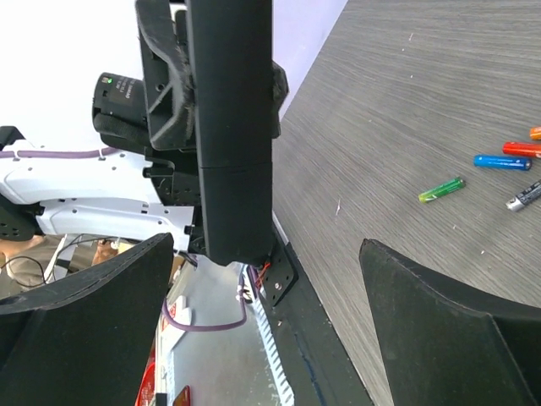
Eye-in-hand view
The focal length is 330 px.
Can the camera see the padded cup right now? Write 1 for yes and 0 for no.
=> 0
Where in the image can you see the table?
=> (406, 85)
